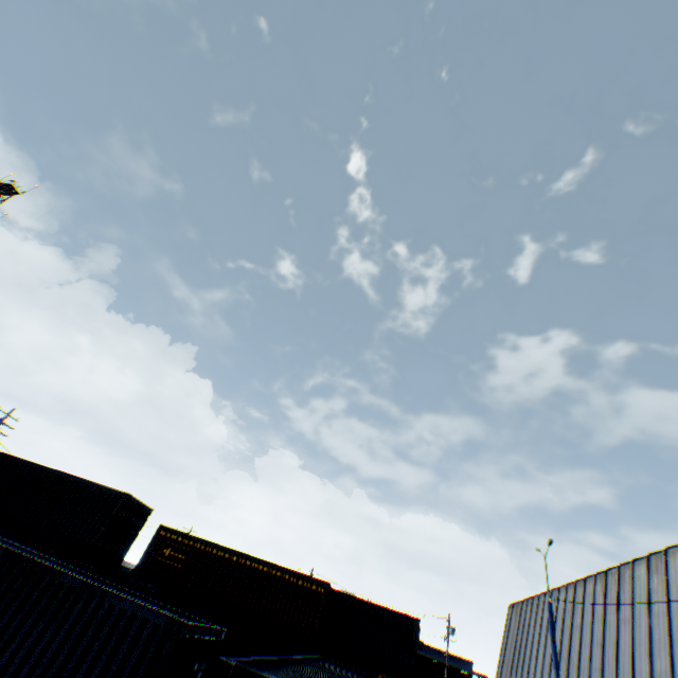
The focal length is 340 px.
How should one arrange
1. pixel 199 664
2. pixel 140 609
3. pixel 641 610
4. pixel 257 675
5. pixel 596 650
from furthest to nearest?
pixel 596 650, pixel 641 610, pixel 199 664, pixel 140 609, pixel 257 675

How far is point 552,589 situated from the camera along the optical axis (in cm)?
2742

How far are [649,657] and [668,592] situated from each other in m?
2.97

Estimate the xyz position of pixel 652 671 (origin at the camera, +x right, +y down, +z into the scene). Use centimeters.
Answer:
(1392, 1476, 1507)

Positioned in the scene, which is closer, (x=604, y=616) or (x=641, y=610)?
(x=641, y=610)

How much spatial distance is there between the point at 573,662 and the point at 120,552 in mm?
27513

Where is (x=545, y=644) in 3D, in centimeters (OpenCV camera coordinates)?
(1539, 2282, 2531)

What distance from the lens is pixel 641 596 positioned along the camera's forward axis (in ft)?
56.9

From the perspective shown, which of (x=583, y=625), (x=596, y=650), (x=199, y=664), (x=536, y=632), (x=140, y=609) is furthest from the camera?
(x=536, y=632)

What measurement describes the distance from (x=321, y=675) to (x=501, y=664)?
36.3 meters

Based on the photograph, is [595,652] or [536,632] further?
[536,632]

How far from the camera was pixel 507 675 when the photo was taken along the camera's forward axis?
29953 millimetres

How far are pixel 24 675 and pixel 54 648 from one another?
56 cm

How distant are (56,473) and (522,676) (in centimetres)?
3685

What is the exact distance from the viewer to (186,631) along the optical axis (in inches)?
281

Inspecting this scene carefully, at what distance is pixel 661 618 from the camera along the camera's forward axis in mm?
15602

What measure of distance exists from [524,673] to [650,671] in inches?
657

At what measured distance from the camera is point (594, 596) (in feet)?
70.0

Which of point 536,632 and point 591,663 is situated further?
point 536,632

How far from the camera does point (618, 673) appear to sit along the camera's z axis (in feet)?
55.9

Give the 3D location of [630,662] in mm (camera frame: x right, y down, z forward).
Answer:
(14057, 15588, 16328)

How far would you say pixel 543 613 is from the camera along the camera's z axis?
1077 inches

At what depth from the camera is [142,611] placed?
7.42 meters
